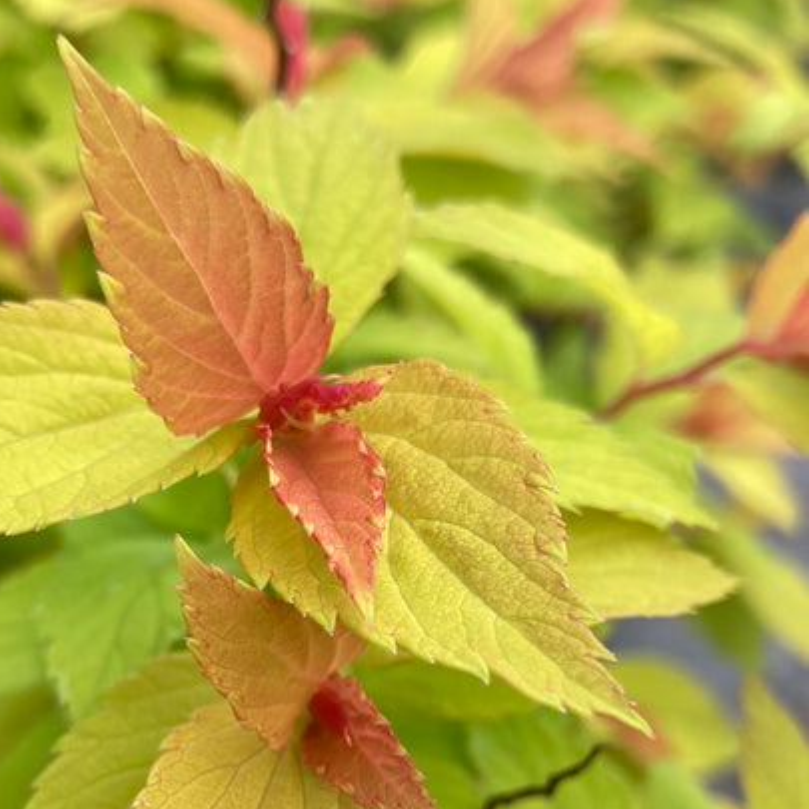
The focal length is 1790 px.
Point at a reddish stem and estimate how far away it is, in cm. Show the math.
Location: (682, 376)
Edges: (598, 414), (762, 342)
Size in the image = √((762 - 598)² + (414 - 342)²) = 179 px
Real size ≈ 1.9 cm
Distance from the camera = focal length × real size / size in the image = 1790 × 1.9 / 179 = 19.0 cm
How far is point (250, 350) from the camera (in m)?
0.143
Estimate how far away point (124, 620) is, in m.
0.168
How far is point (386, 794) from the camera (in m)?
0.140
